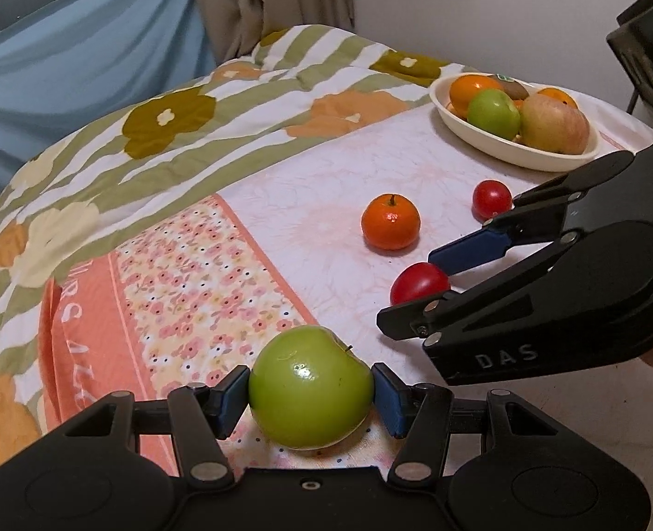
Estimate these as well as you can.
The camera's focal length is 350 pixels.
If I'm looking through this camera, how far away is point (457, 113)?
32.7 centimetres
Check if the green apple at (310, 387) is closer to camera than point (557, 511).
No
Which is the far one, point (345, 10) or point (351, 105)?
Point (345, 10)
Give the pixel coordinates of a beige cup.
Beige cup not visible
